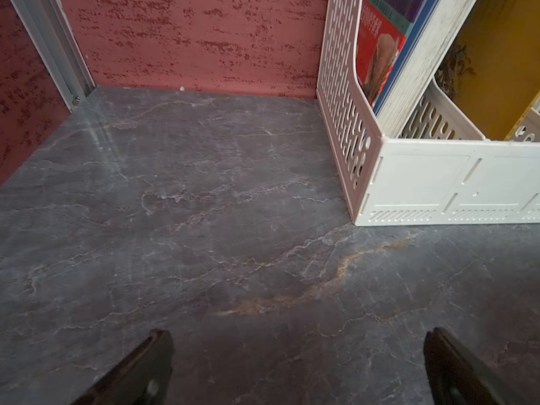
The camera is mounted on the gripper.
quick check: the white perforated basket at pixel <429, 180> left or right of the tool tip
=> The answer is right.
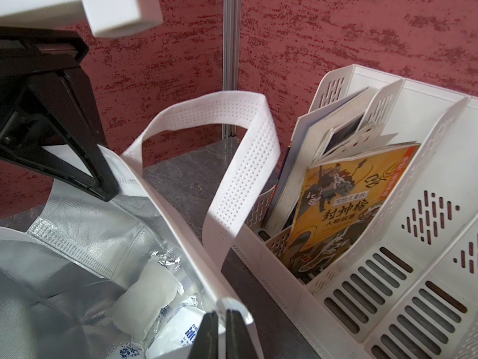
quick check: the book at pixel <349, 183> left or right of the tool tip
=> The answer is right.
